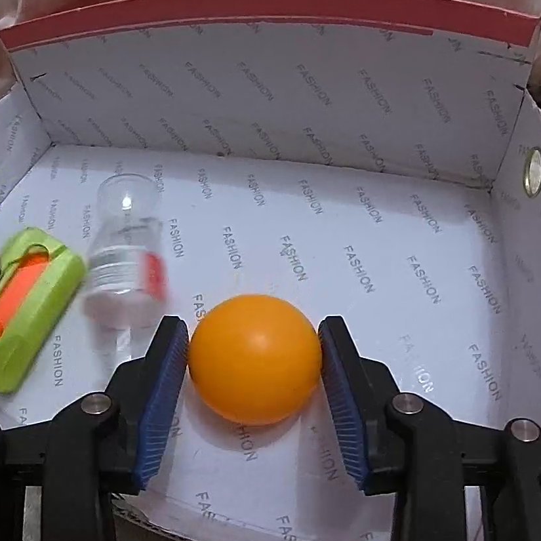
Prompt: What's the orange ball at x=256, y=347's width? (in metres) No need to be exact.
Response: 0.04 metres.

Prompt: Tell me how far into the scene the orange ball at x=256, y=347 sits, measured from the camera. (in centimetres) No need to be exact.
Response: 10 centimetres.

